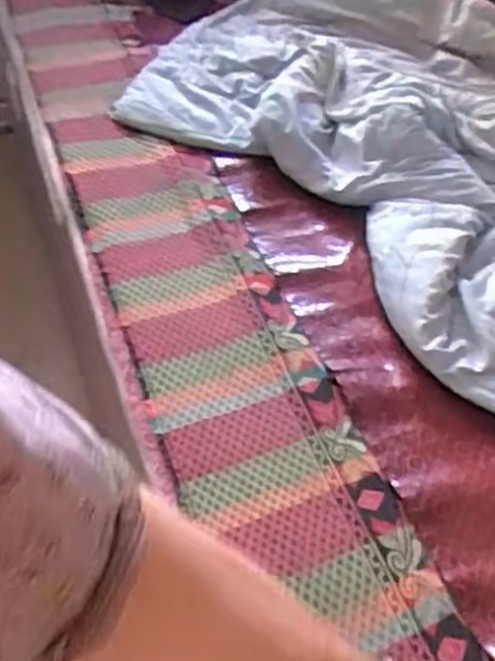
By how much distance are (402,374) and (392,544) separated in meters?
0.231

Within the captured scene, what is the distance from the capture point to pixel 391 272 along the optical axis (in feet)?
3.329

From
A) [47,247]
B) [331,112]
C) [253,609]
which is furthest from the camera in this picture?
[47,247]

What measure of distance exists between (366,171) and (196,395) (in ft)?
1.445

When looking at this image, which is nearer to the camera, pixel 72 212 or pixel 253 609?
pixel 253 609

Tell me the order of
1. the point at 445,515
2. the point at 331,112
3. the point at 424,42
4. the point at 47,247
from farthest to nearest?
1. the point at 47,247
2. the point at 424,42
3. the point at 331,112
4. the point at 445,515

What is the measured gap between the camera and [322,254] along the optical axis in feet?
3.578

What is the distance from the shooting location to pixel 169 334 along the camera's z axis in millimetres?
970

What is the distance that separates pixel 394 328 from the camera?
3.216ft

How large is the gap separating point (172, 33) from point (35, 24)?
1.192 feet

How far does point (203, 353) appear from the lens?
960mm

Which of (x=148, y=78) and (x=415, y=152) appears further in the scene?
(x=148, y=78)

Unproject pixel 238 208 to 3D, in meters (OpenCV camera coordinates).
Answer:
(-0.013, -0.181, 1.161)

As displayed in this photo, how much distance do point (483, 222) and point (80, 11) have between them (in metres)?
0.933

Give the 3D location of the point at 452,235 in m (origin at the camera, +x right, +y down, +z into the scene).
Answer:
(0.272, -0.126, 1.038)

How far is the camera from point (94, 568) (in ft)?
0.874

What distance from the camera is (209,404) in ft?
2.991

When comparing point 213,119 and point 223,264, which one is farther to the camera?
point 213,119

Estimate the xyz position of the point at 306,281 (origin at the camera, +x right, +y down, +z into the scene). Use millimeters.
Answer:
(79, -65, 1050)

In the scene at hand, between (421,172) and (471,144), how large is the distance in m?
0.139

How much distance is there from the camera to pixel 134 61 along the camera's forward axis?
56.07 inches

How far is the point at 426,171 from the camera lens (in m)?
1.118

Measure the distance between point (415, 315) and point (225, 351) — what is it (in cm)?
23.6
